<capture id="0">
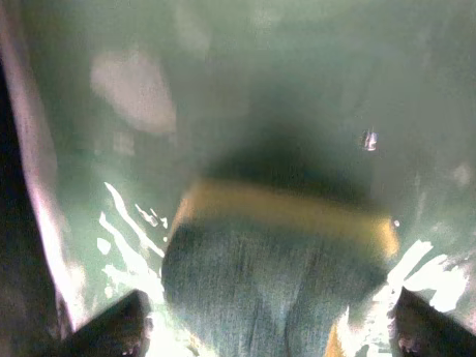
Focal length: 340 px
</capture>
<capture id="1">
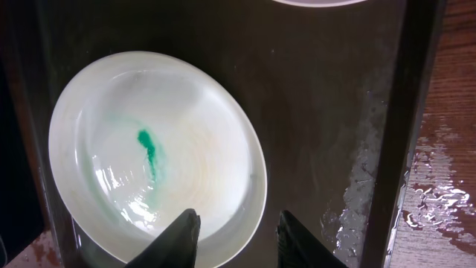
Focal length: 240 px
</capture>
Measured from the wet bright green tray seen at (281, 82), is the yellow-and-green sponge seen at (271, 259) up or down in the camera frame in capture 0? down
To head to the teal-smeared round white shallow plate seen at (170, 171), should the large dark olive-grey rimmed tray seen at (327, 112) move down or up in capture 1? down
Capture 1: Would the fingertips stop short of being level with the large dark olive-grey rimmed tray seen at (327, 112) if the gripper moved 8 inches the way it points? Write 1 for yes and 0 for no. 0
